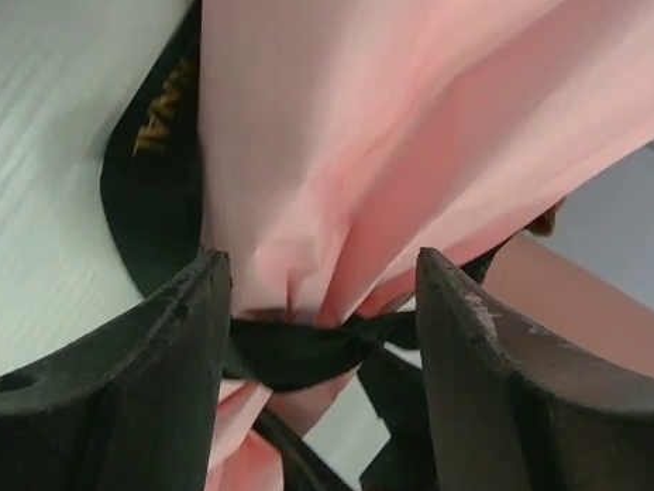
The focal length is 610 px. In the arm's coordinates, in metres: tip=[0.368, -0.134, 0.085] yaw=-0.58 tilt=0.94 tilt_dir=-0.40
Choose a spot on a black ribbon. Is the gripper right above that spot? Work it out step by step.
Black ribbon: at (286, 356)
Where the gripper would land: (125, 148)
Gap right in the picture ≈ 0.012 m
Gap up in the picture ≈ -0.084 m
Picture right, in the arm's axes = (cos(yaw), sin(yaw)) = (cos(-0.58), sin(-0.58)) = (0.836, -0.548)
Picture up, in the arm's axes = (-sin(yaw), cos(yaw)) = (0.548, 0.836)
Move = gap right · picture right + gap up · picture up = 0.012 · (0.836, -0.548) + (-0.084) · (0.548, 0.836) = (-0.036, -0.077) m
Goal = tip + move = (0.368, -0.134) + (-0.036, -0.077) = (0.332, -0.211) m
Length of the move = √((-0.036)² + (-0.077)²) = 0.085 m
Lined up (within 0.02 m)? 0.085 ≥ 0.02, so no
